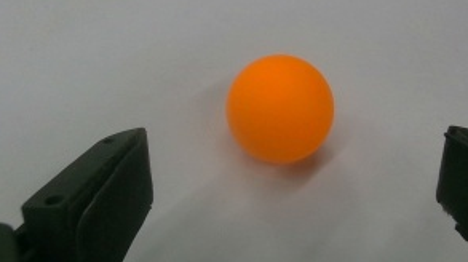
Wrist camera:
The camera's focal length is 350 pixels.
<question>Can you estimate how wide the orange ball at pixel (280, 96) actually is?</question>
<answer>Roughly 3.7 centimeters.</answer>
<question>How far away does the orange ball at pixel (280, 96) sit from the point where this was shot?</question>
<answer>It's roughly 11.5 centimeters from the lens.</answer>
